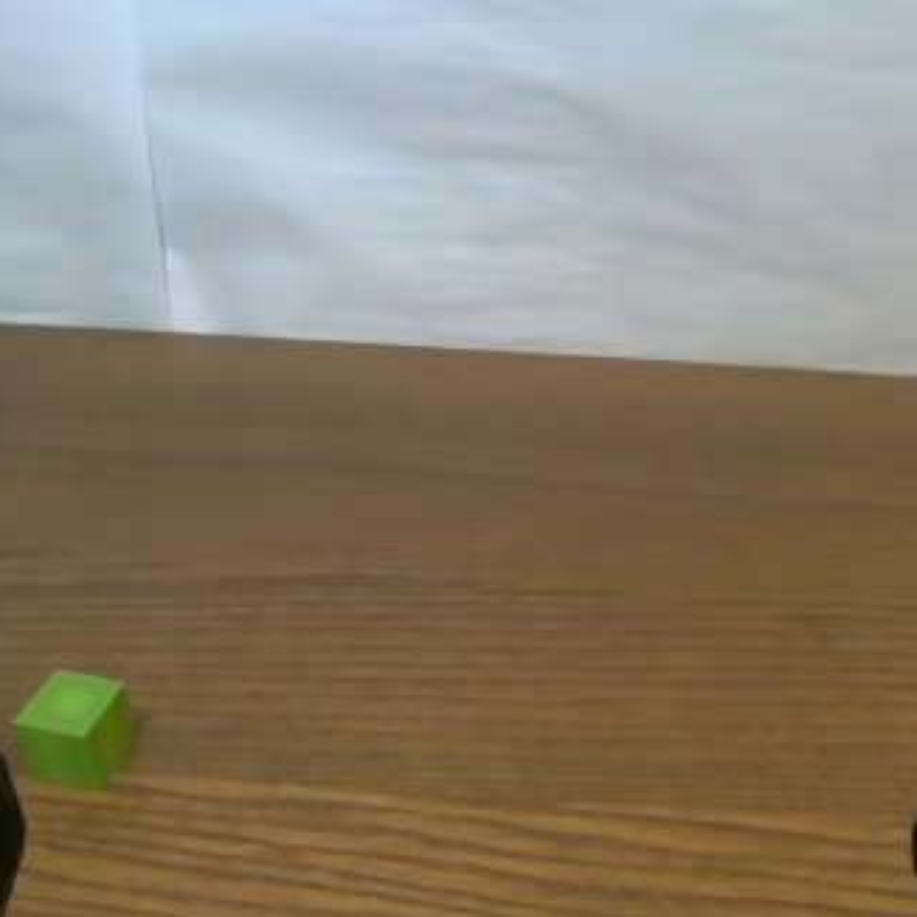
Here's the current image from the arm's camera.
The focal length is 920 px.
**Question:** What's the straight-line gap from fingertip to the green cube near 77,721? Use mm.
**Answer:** 242

